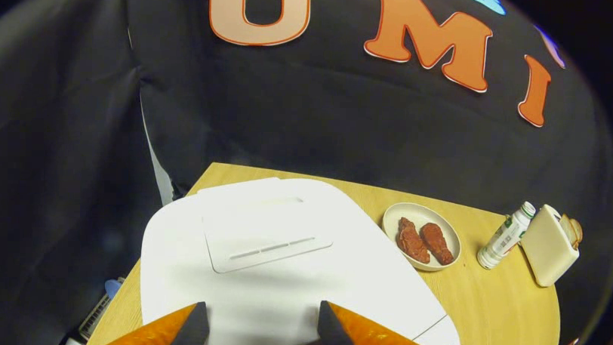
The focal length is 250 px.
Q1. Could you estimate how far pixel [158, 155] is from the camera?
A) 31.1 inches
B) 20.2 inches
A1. A

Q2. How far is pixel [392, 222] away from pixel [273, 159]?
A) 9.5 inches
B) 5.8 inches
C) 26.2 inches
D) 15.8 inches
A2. D

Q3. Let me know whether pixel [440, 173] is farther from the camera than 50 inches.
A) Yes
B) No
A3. B

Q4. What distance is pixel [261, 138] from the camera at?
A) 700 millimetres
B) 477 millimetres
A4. A

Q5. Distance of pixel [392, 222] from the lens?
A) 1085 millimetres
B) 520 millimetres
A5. B

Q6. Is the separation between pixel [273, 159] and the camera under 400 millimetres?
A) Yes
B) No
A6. B

